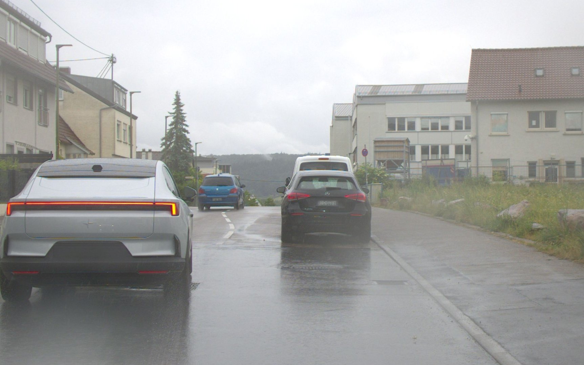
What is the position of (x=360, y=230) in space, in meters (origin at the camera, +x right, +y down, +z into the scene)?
(1.31, 0.92, 22.34)

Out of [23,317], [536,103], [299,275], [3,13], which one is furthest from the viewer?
[536,103]

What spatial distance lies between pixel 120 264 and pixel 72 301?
0.59 m

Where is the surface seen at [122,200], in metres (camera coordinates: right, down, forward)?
(-1.67, 0.18, 11.39)

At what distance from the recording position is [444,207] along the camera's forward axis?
3693 cm

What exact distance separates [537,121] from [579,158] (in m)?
3.73

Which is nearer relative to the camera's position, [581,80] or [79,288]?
[79,288]

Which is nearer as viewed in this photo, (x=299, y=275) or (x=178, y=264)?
(x=178, y=264)

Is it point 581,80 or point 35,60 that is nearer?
point 35,60

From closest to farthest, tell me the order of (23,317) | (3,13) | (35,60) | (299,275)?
(23,317) → (299,275) → (3,13) → (35,60)

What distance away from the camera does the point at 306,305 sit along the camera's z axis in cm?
2244

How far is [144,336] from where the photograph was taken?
11.3m

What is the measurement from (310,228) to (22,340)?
11482 millimetres

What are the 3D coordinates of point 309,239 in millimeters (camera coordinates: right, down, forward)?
(365, 1165, 23747)

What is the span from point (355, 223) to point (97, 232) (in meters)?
11.7

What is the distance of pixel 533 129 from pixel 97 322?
69.1m

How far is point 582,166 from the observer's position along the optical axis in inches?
3035

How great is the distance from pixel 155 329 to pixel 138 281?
22.4 inches

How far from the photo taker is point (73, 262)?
11.2 m

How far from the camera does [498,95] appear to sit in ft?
256

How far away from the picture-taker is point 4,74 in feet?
164

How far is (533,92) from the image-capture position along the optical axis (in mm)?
77868

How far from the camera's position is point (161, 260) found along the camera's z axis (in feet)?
37.4
